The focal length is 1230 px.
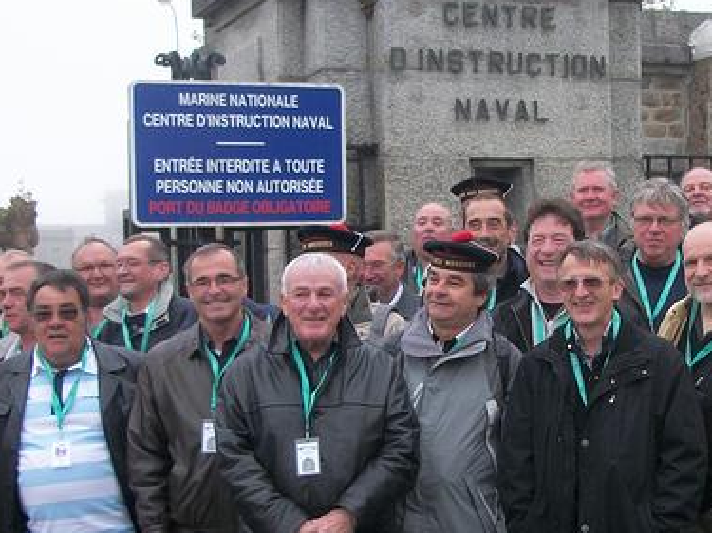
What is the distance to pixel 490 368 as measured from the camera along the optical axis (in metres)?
4.64

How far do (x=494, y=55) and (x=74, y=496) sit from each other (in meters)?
4.30

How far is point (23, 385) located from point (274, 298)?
345cm

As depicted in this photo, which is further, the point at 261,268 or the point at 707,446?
the point at 261,268

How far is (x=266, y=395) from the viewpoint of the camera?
169 inches

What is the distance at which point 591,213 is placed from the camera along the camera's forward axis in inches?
244

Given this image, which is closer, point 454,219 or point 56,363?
point 56,363

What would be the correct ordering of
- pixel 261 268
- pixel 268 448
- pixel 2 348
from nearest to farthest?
1. pixel 268 448
2. pixel 2 348
3. pixel 261 268

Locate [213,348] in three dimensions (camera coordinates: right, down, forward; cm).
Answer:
(-55, 32, 480)

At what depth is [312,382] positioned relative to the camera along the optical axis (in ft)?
14.2

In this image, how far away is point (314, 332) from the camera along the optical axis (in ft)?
14.1

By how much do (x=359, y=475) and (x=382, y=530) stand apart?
0.75 ft

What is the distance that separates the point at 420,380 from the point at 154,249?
1.89 metres

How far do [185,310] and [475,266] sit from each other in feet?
6.38

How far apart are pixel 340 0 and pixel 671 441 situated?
14.6 feet

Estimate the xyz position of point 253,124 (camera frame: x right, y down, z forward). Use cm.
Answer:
(-54, -76, 672)

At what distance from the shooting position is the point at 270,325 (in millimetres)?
4486

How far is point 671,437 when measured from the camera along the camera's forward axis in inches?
165

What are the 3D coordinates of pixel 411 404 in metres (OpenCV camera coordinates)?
(0.20, 0.50, 4.42)

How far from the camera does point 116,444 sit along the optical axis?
478cm

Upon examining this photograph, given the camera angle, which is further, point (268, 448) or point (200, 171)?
point (200, 171)

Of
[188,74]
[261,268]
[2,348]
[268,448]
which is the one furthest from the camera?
[188,74]

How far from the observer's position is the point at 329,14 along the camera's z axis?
7.81 metres
